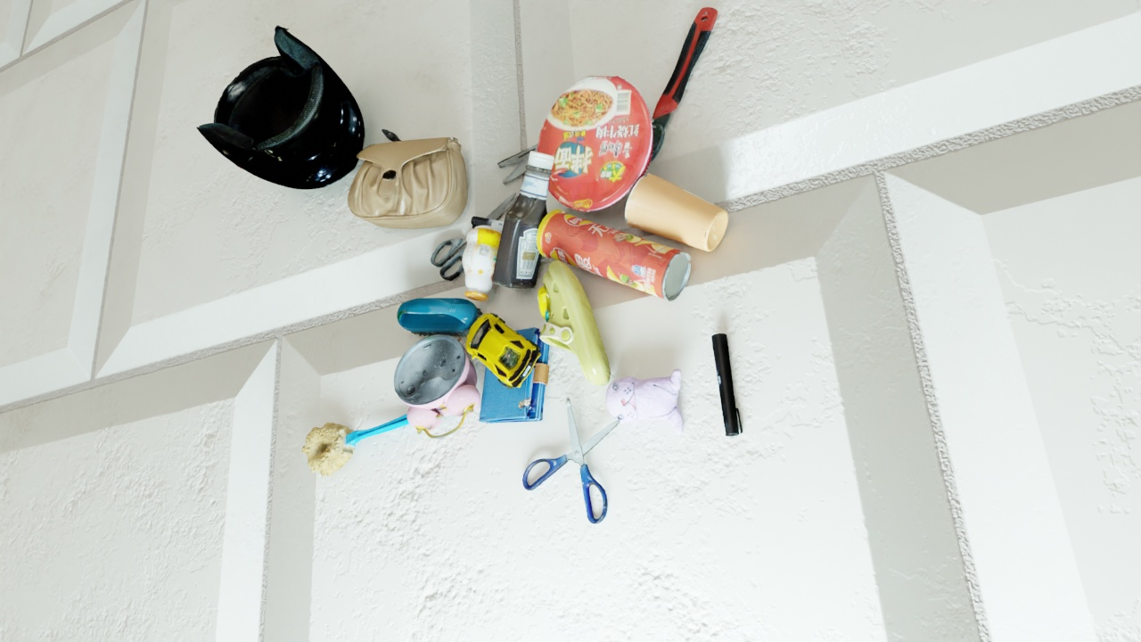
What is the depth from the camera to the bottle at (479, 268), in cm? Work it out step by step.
Edge pixels: (485, 225), (472, 300)
Real size across the line of sight ~ 11.4 cm
Size in pixels = sqrt((485 - 472)**2 + (300 - 225)**2) = 76 px
Focal length ~ 820 px
Distance from the camera = focal length * real size / size in pixels = 820 * 11.4 / 76 = 123.0 cm
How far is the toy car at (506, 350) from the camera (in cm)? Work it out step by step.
Edge pixels: (470, 326), (530, 373)
Real size across the line of sight ~ 10.6 cm
Size in pixels = sqrt((530 - 470)**2 + (373 - 326)**2) = 76 px
Distance from the camera = focal length * real size / size in pixels = 820 * 10.6 / 76 = 114.4 cm
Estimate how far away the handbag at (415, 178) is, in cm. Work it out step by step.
Edge pixels: (348, 191), (468, 191)
Real size across the line of sight ~ 19.4 cm
Size in pixels = 468 - 348 = 120 px
Distance from the camera = focal length * real size / size in pixels = 820 * 19.4 / 120 = 132.6 cm
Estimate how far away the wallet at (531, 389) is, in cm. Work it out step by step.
Edge pixels: (523, 329), (512, 422)
Real size across the line of sight ~ 13.3 cm
Size in pixels = sqrt((523 - 512)**2 + (422 - 329)**2) = 94 px
Distance from the camera = focal length * real size / size in pixels = 820 * 13.3 / 94 = 116.0 cm
